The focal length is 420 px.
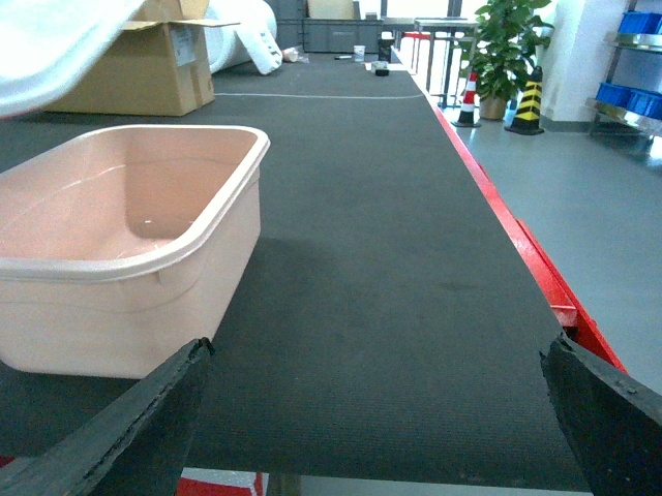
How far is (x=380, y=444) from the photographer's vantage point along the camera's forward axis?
1.112ft

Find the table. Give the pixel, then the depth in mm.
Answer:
(414, 269), 531 mm

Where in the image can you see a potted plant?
(507, 47)

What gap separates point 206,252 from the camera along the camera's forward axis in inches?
13.14

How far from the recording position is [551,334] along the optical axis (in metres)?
0.425

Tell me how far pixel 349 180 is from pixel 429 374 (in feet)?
1.642

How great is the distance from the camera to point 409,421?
1.143 ft

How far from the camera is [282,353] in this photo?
0.399 meters

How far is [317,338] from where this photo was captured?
0.418 meters

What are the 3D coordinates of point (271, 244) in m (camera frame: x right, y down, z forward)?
(-0.094, -0.018, 0.581)

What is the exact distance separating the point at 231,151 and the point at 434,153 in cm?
55.9

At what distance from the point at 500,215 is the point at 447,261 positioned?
0.190 m

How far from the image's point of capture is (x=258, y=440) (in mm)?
340

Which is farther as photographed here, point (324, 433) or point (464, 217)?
point (464, 217)

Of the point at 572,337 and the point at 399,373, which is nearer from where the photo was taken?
the point at 399,373

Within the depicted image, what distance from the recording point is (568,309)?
46.4 cm

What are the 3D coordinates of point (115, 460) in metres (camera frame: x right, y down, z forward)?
(-0.037, 0.034, 0.069)

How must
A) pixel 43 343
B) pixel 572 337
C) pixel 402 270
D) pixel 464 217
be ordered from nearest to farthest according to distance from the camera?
1. pixel 43 343
2. pixel 572 337
3. pixel 402 270
4. pixel 464 217

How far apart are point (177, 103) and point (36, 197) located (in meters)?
0.877
